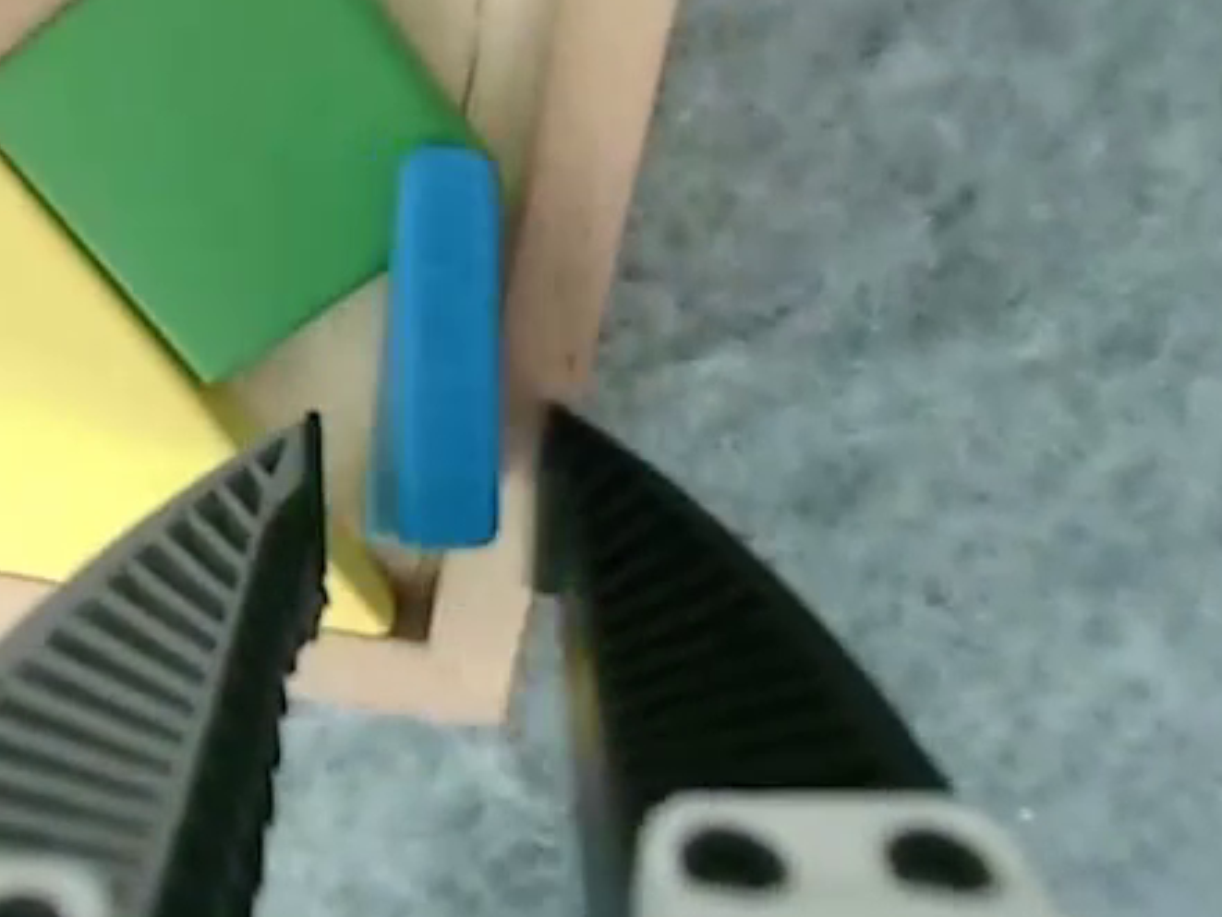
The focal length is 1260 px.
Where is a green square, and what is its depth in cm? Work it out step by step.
Position in the image: (217, 114)
Edges: (89, 249), (382, 7)
Size in the image = √((382 - 89)² + (249 - 7)²) = 380 px
True size ≈ 3.4 cm
Distance = focal length · true size / size in the image = 1260 · 3.4 / 380 = 11.3 cm
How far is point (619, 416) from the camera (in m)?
0.119
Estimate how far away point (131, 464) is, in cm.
12.3
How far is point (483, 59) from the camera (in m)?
0.113
